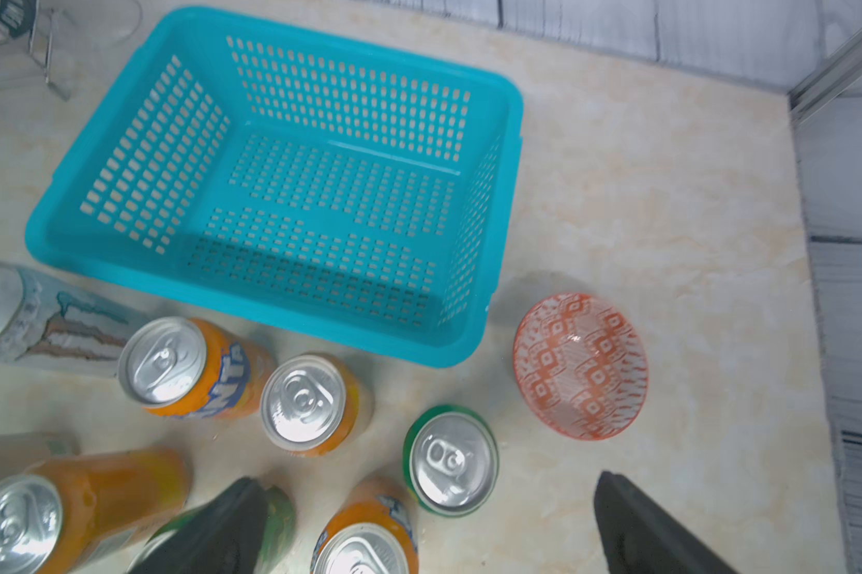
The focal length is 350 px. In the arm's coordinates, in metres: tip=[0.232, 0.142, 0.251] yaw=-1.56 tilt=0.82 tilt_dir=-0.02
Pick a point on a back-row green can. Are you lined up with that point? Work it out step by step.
Back-row green can: pixel (450, 461)
Where the gripper would land if it went straight down: (427, 447)
Offset right in the picture ~ 0.015 m
Offset up in the picture ~ -0.008 m
Picture right, in the arm's axes = (cos(yaw), sin(yaw)) = (cos(-1.56), sin(-1.56)) = (0.011, -1.000)
Picture up, in the arm's axes = (-sin(yaw), cos(yaw)) = (1.000, 0.011)
Move = offset right * picture right + offset up * picture up = 0.015 * (0.011, -1.000) + (-0.008) * (1.000, 0.011) = (-0.008, -0.015) m
Target = tip + move = (0.232, 0.142) + (-0.008, -0.015) = (0.224, 0.127) m
Length of the move = sqrt((-0.008)**2 + (-0.015)**2) = 0.017 m
Lined up (within 0.02 m)? 0.017 < 0.02, so yes
